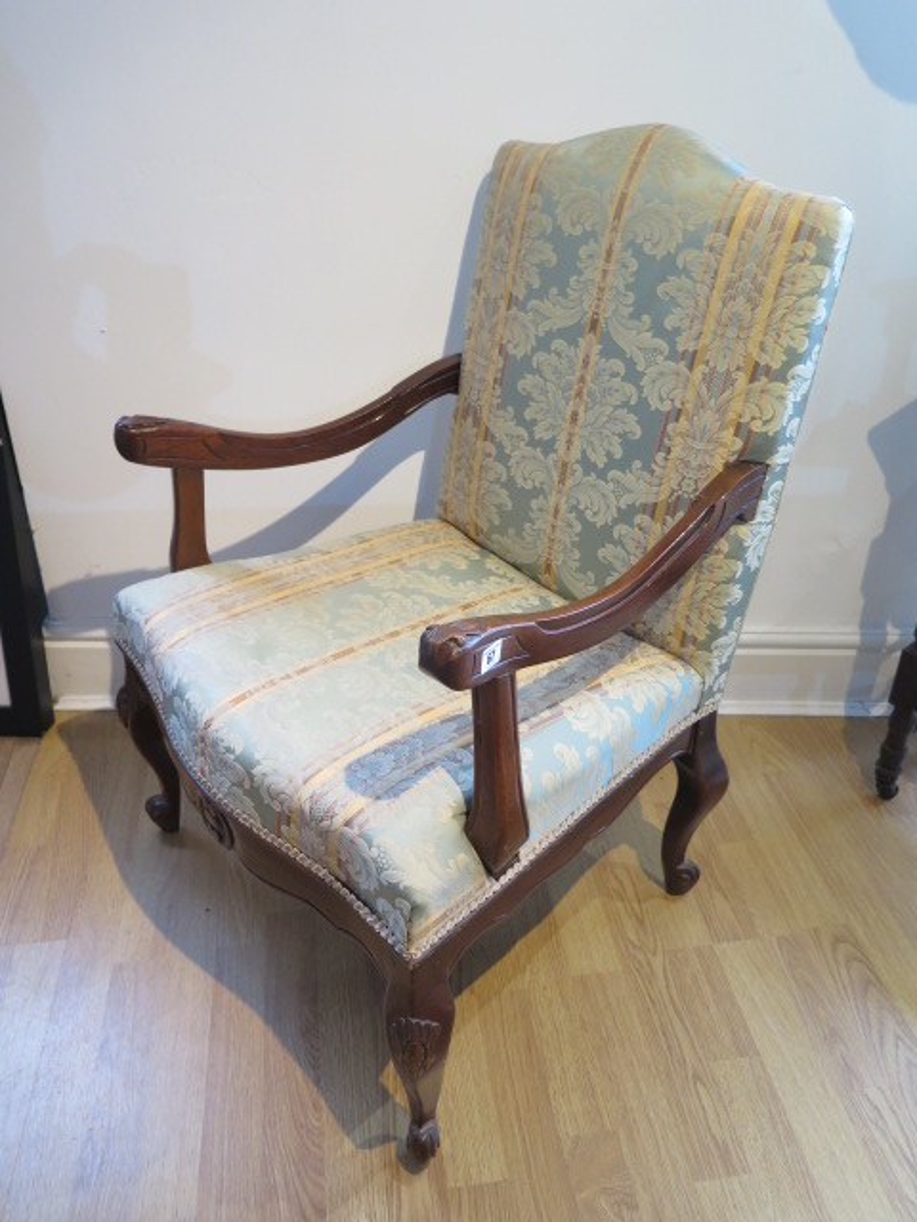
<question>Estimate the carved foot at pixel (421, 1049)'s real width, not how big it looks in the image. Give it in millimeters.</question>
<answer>approx. 69 millimeters</answer>
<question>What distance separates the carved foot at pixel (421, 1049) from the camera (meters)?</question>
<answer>approx. 1.900 meters</answer>
